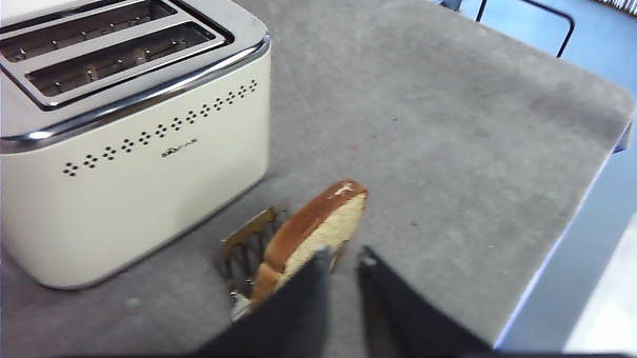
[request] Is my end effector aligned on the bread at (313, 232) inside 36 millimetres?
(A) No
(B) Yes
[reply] (A)
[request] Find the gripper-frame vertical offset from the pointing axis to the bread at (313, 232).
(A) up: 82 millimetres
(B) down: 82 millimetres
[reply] (B)
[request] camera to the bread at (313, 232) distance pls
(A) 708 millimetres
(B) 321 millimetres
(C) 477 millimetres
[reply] (B)
